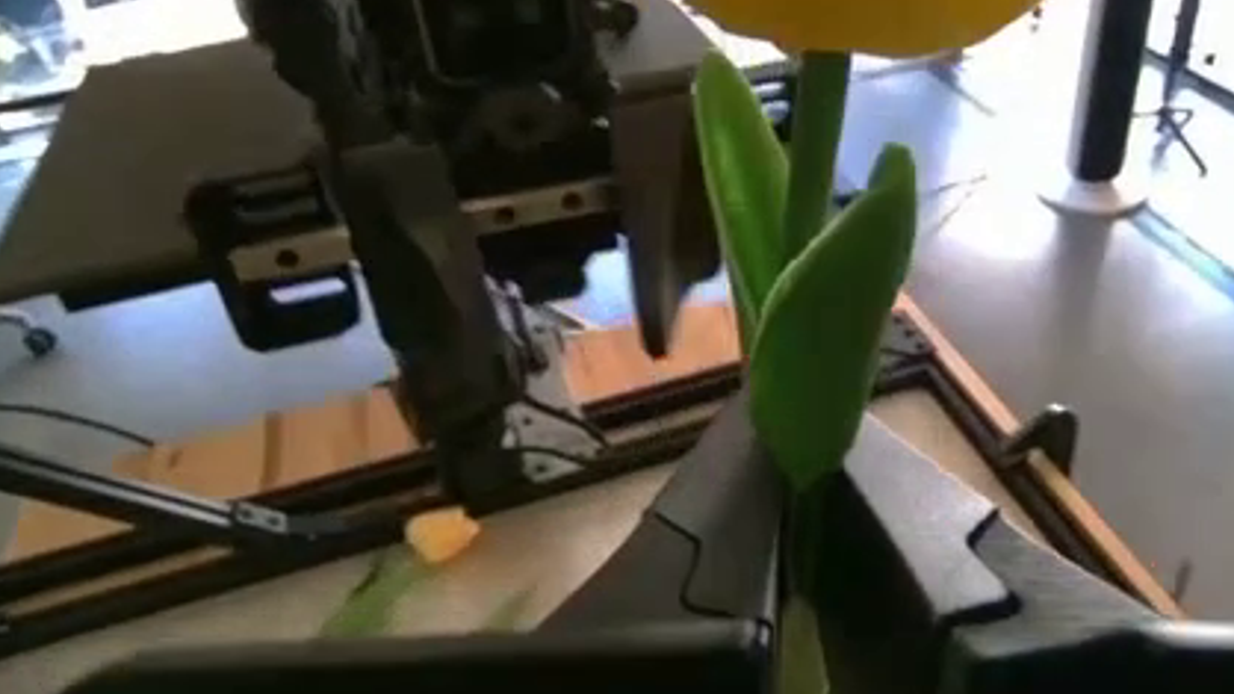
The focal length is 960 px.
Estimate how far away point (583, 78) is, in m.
0.29
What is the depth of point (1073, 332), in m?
2.19
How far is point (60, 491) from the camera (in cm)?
59.2
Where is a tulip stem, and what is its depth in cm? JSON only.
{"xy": [825, 63], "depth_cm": 9.4}
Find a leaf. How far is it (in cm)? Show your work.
Position in the image: (836, 287)
Opposite edges: (771, 294), (884, 328)
Span in pixels = √((884 − 771)² + (328 − 294)²) = 118 px
Physical span ≈ 1.1 cm
Depth = focal length × physical span / span in pixels = 960 × 1.1 / 118 = 8.9 cm
